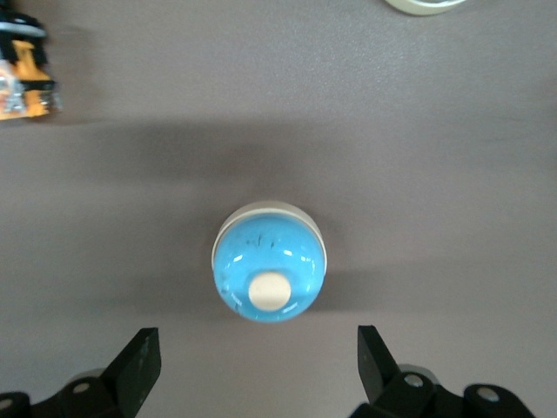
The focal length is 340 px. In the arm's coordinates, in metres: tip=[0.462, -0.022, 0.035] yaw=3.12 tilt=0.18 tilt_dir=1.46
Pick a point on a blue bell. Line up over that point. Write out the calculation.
Blue bell: pixel (271, 261)
Going straight down, the gripper lands at: (259, 321)
Offset right in the picture ≈ 0.007 m
Offset up in the picture ≈ 0.034 m
Picture right, in the arm's axes = (cos(yaw), sin(yaw)) = (cos(3.12), sin(3.12)) = (-1.000, 0.022)
Picture up, in the arm's axes = (-sin(yaw), cos(yaw)) = (-0.022, -1.000)
Move = offset right * picture right + offset up * picture up = 0.007 * (-1.000, 0.022) + 0.034 * (-0.022, -1.000) = (-0.008, -0.034) m
Goal = tip + move = (0.462, -0.022) + (-0.008, -0.034) = (0.454, -0.056) m
Distance to move = sqrt((-0.008)^2 + (-0.034)^2) = 0.035 m
Lined up before moving (within 0.02 m)? 0.035 >= 0.02, so no
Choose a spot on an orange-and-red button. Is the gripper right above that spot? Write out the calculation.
Orange-and-red button: pixel (21, 75)
Going straight down, the gripper lands at: (259, 321)
Offset right in the picture ≈ -0.105 m
Offset up in the picture ≈ 0.121 m
Picture right, in the arm's axes = (cos(yaw), sin(yaw)) = (cos(3.12), sin(3.12)) = (-1.000, 0.022)
Picture up, in the arm's axes = (-sin(yaw), cos(yaw)) = (-0.022, -1.000)
Move = offset right * picture right + offset up * picture up = -0.105 * (-1.000, 0.022) + 0.121 * (-0.022, -1.000) = (0.102, -0.123) m
Goal = tip + move = (0.462, -0.022) + (0.102, -0.123) = (0.564, -0.145) m
Distance to move = sqrt(0.102^2 + (-0.123)^2) = 0.160 m
Lined up (within 0.02 m)? 0.160 >= 0.02, so no
